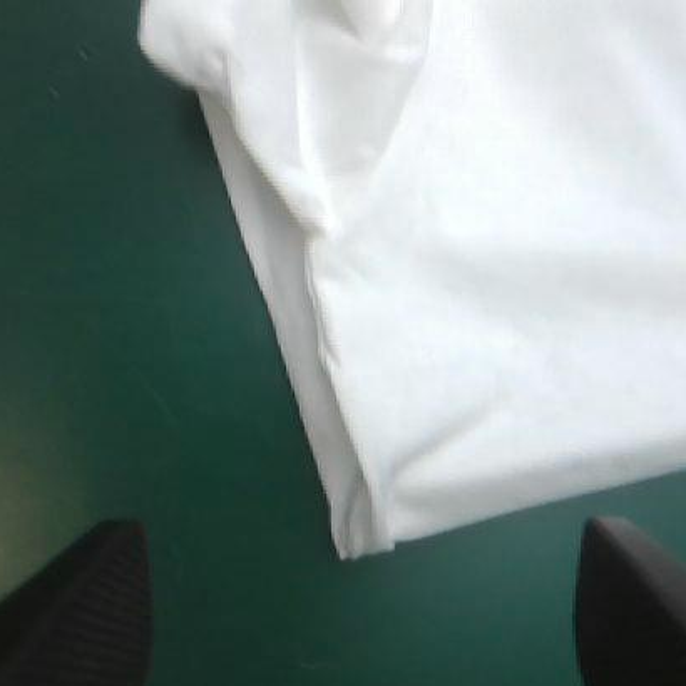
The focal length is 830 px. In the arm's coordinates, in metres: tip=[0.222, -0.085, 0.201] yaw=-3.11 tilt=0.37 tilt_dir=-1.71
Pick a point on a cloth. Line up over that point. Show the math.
Cloth: at (574, 246)
Going straight down, the gripper lands at: (339, 467)
Error right in the picture ≈ 0.073 m
Error up in the picture ≈ 0.064 m
Picture right, in the arm's axes = (cos(yaw), sin(yaw)) = (cos(-3.11), sin(-3.11)) = (-1.000, -0.032)
Picture up, in the arm's axes = (-sin(yaw), cos(yaw)) = (0.032, -1.000)
Move = error right × picture right + error up × picture up = 0.073 × (-1.000, -0.032) + 0.064 × (0.032, -1.000) = (-0.071, -0.066) m
Goal = tip + move = (0.222, -0.085) + (-0.071, -0.066) = (0.151, -0.151) m
Length of the move = √((-0.071)² + (-0.066)²) = 0.097 m
Lined up already (within 0.02 m)? 0.097 ≥ 0.02, so no
